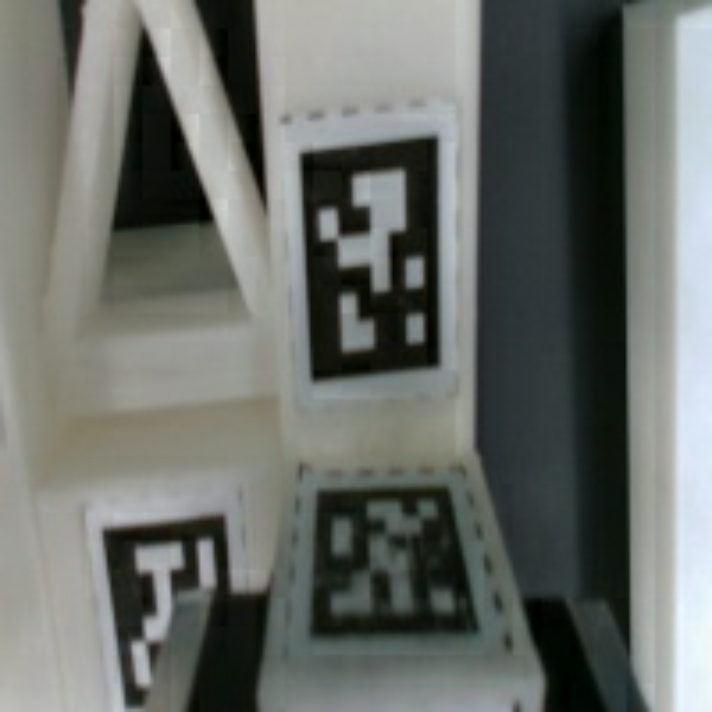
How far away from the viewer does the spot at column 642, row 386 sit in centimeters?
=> It's 18.8 cm away.
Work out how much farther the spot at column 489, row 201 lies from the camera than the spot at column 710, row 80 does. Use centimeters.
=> The spot at column 489, row 201 is 3.5 cm farther back.
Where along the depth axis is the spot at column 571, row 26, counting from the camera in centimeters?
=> It's about 17.4 cm away.
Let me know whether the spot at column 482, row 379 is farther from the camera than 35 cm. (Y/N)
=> N
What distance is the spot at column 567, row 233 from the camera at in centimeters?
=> Roughly 18.8 cm from the viewpoint.
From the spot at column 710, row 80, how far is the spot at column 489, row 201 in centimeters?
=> It comes to 6.2 cm.
